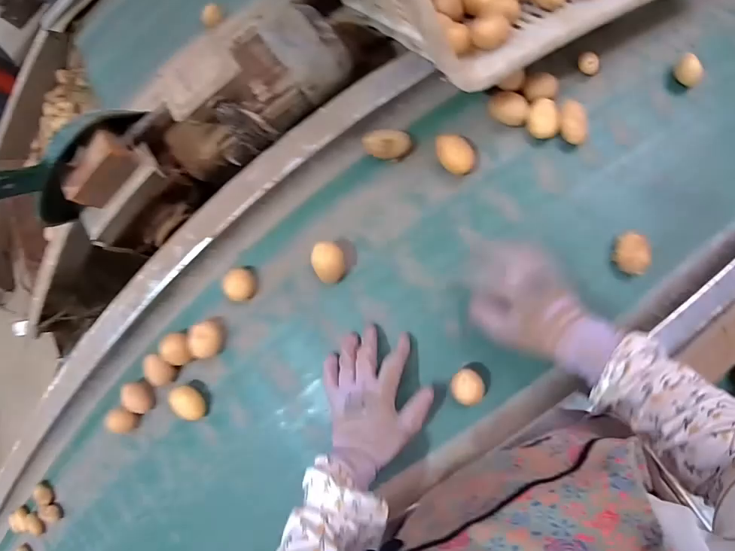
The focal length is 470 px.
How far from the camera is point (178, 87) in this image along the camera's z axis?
476 mm

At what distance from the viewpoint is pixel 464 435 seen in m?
0.530

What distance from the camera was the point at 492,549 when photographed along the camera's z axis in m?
0.241

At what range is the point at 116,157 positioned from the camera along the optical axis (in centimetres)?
46.4

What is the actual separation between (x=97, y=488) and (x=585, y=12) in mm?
973

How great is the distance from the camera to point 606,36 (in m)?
0.538

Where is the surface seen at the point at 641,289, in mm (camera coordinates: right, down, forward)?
(338, 11, 510)

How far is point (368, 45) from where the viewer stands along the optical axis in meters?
0.655

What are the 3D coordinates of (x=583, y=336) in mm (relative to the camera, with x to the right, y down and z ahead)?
(203, 56, 405)

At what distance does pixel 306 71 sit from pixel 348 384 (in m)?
0.378

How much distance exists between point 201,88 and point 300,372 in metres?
0.372

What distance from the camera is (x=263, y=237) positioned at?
1.990 ft

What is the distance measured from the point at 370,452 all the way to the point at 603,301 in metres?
0.335

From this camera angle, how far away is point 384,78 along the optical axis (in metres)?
0.554

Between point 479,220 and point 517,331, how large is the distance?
0.171m

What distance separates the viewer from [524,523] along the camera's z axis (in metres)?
0.247

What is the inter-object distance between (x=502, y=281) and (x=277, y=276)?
0.963 ft

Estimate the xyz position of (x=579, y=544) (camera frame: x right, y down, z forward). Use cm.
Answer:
(11.4, 15.2, 21.0)
